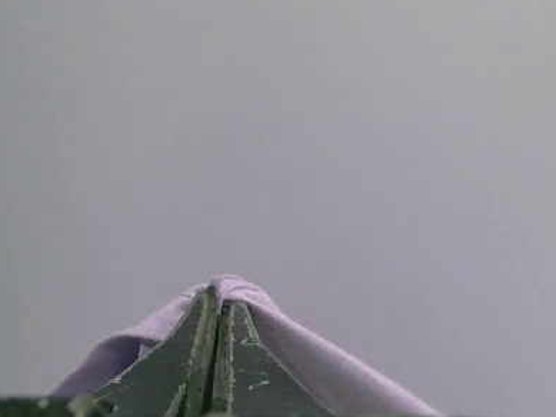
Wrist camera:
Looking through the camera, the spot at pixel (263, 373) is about 9.0 cm away.
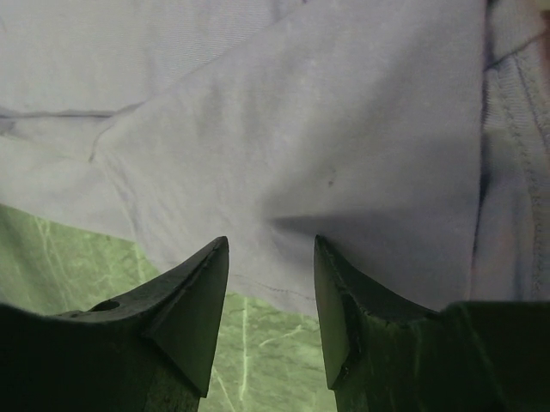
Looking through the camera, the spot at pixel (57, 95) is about 23.5 cm away.
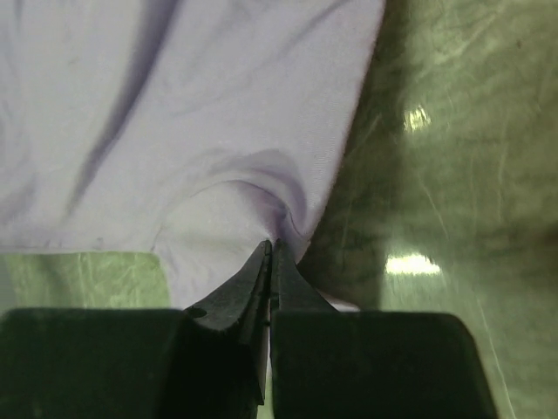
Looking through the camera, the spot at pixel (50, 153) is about 41.7 cm away.
